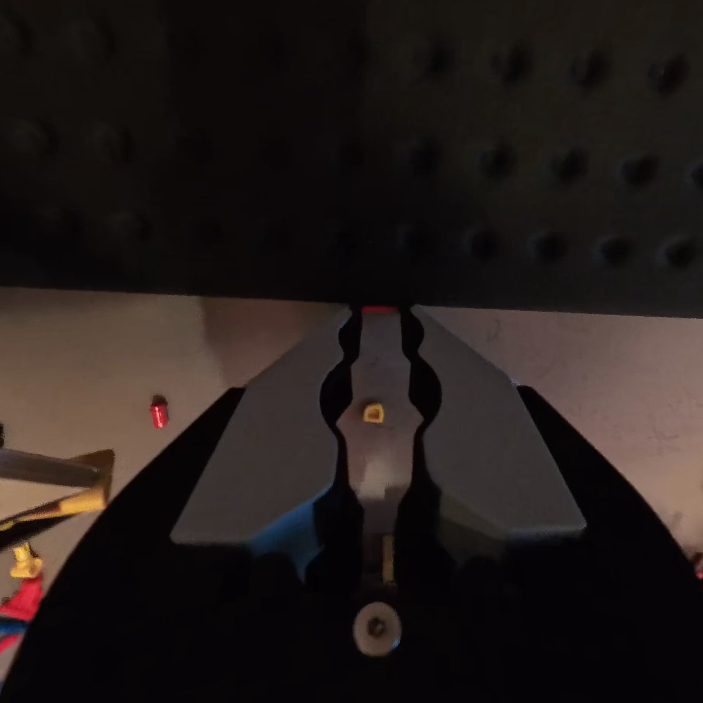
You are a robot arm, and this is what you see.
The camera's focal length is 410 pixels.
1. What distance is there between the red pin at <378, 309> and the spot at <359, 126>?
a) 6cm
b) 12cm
a
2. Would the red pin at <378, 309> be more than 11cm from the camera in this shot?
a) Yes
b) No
a
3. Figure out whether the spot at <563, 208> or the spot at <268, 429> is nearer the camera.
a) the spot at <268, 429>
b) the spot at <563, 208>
a
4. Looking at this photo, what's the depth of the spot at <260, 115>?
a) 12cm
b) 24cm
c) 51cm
a
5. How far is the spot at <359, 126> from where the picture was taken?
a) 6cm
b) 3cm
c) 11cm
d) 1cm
c
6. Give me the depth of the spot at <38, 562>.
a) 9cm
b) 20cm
b
